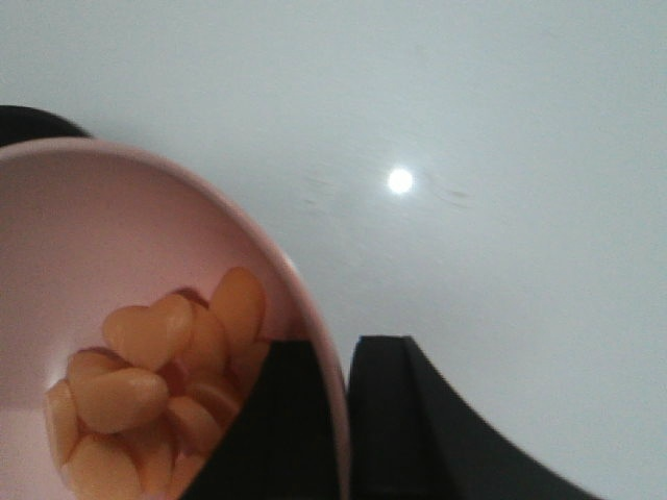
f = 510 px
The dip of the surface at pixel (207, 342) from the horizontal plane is 32 deg.
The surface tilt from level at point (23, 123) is 81 deg.
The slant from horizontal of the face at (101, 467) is 19 deg.
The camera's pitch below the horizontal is 68 deg.
